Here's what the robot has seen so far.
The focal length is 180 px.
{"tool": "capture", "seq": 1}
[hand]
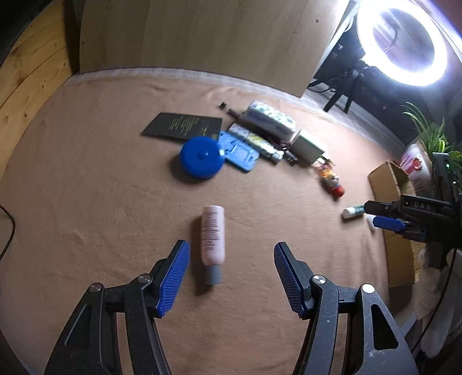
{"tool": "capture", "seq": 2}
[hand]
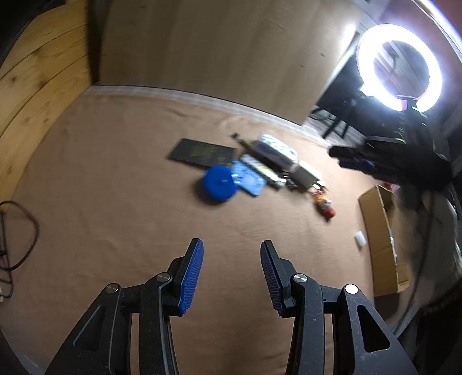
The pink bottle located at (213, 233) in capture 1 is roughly 0.8 in across.
